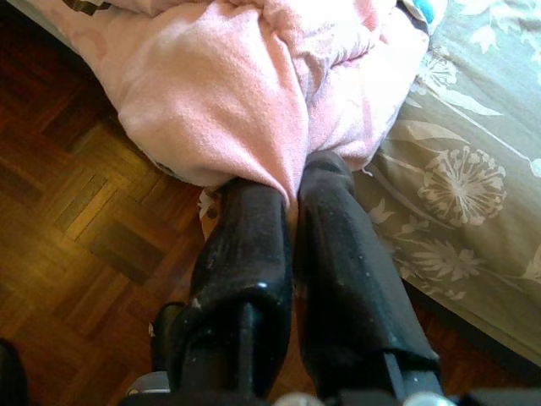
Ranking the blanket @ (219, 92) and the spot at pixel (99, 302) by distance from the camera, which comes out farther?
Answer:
spot at pixel (99, 302)
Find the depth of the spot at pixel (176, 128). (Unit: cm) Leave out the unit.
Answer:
7.5
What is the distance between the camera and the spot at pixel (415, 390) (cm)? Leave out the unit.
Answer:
6.6
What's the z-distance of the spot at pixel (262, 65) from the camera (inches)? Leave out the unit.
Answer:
3.0
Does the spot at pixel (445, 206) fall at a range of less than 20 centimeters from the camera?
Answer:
No
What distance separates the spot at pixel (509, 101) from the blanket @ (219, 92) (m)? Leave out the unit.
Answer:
0.390
